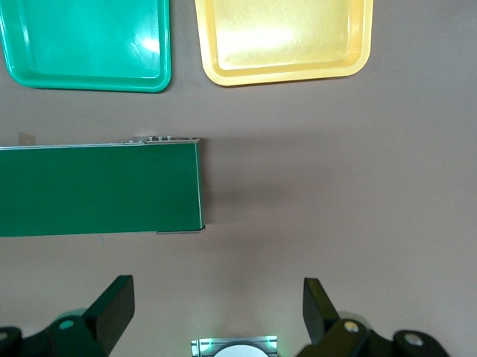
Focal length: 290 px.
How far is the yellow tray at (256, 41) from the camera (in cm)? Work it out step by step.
Physical size ≈ 26.4 cm
Edges: (200, 42), (370, 42)
Apparent size = 370 - 200 = 170 px
Distance = focal length · physical size / apparent size = 290 · 26.4 / 170 = 45.0 cm
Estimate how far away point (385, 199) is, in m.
0.556
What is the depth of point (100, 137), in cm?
50.5
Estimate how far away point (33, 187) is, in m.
0.457
